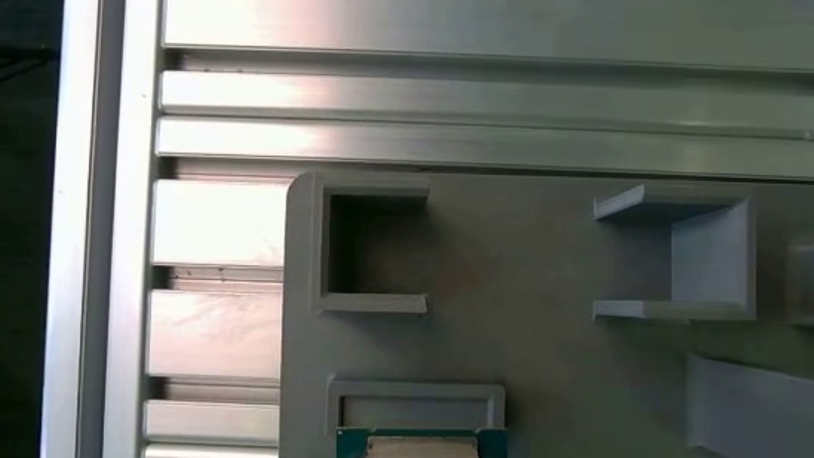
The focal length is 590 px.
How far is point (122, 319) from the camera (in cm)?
21.2
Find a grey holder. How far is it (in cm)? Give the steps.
Location: (709, 227)
Edges: (674, 187), (674, 319)
Apparent size = 319 - 187 = 132 px
Physical size ≈ 3.8 cm
Depth = focal length * physical size / apparent size = 590 * 3.8 / 132 = 17.0 cm
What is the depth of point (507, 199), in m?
0.206
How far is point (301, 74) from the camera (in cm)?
21.6
